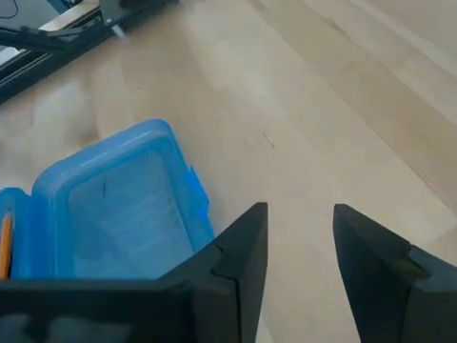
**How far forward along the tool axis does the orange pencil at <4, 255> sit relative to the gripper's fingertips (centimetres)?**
11.3 cm

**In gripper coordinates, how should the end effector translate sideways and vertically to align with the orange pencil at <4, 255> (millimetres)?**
left: 233 mm / down: 96 mm

